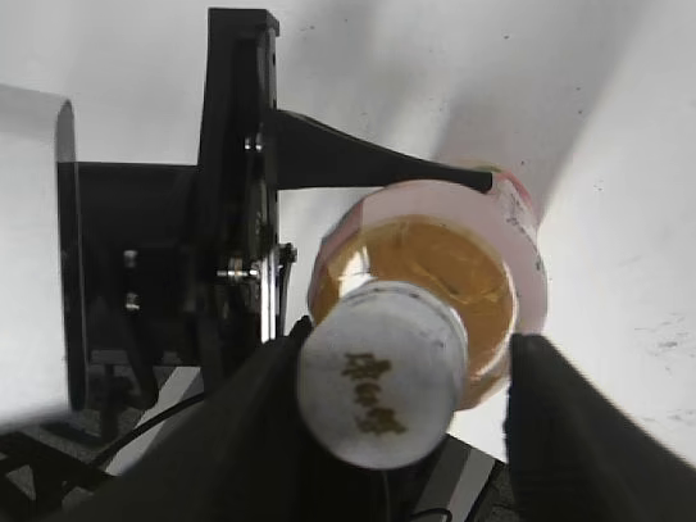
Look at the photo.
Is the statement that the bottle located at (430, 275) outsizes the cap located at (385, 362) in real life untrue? No.
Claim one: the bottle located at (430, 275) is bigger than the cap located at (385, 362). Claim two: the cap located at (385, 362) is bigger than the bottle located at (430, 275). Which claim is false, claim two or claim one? Claim two.
